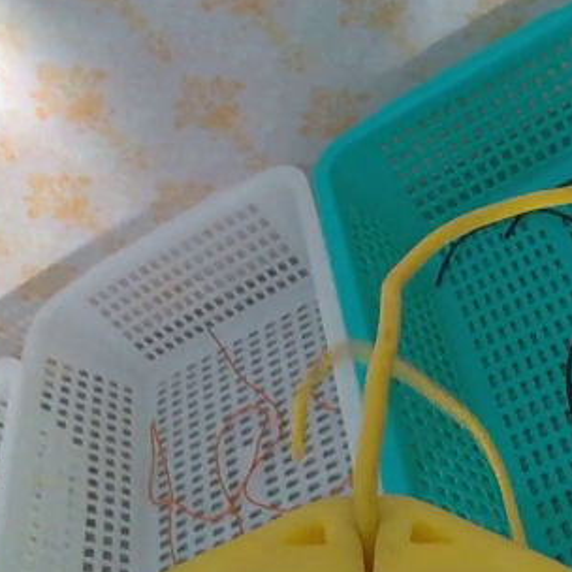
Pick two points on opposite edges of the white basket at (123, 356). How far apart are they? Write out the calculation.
Real span ≈ 17.1 cm
Opposite edges: (24, 380), (223, 493)
Span in the image = √((223 − 24)² + (493 − 380)²) = 229 px
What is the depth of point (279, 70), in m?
0.530
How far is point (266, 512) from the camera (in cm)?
50.0
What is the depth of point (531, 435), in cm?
44.7
